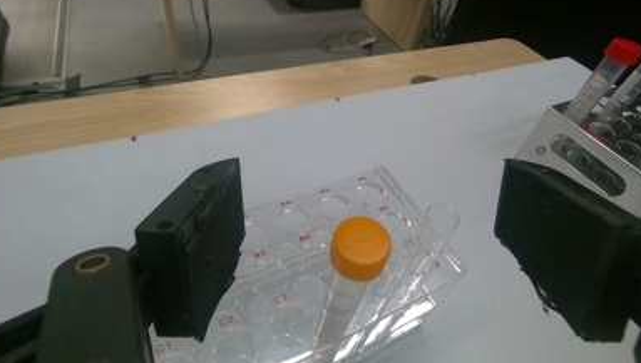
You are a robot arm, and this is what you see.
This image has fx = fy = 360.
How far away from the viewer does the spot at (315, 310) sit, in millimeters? 160 millimeters, roughly.
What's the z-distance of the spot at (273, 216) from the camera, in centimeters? It's 19.1 centimeters away.
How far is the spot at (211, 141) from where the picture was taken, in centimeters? Estimated at 32.5 centimeters.
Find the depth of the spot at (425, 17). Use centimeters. Around 179.8 centimeters.
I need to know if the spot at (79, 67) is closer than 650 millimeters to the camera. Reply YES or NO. NO
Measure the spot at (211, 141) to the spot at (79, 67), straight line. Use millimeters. Roughly 1601 millimeters.
